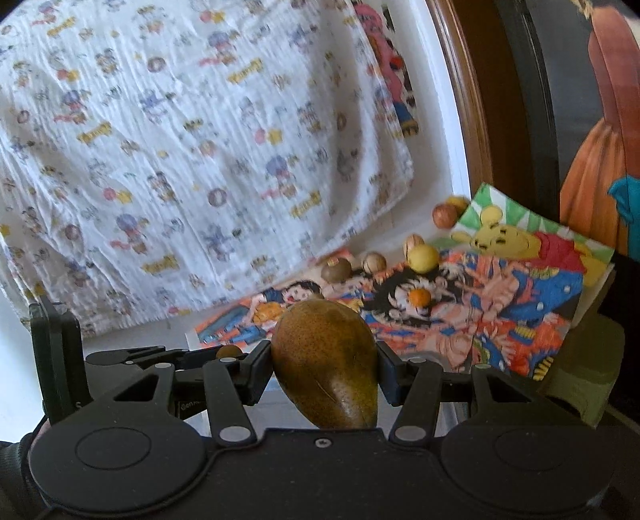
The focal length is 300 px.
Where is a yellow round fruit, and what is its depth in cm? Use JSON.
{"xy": [423, 259], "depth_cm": 54.5}
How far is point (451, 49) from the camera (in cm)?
49.8
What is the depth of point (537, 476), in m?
0.035
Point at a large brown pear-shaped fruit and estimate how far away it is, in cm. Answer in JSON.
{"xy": [323, 347], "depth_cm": 11.6}
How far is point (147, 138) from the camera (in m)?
0.428
